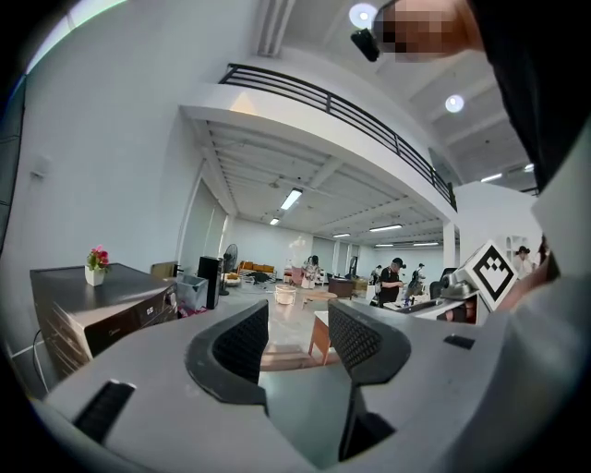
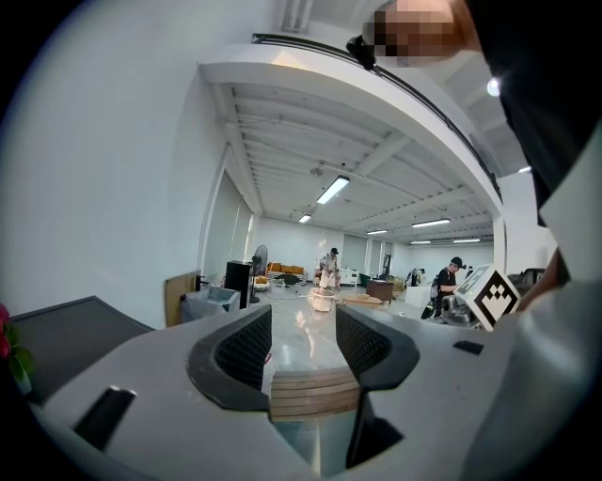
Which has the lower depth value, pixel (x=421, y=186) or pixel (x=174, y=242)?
Pixel (x=174, y=242)
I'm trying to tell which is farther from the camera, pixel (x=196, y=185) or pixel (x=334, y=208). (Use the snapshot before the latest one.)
Pixel (x=334, y=208)
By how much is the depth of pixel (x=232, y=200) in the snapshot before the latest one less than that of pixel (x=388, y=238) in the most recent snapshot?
1.33 m
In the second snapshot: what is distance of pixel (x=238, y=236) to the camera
3.89 m
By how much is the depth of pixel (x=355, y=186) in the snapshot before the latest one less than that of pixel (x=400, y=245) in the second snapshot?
3.13 m
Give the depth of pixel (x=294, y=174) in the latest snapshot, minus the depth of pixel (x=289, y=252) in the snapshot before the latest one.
-3.41 m
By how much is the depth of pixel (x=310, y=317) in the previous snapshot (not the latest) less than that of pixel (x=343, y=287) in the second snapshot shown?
3.17 m
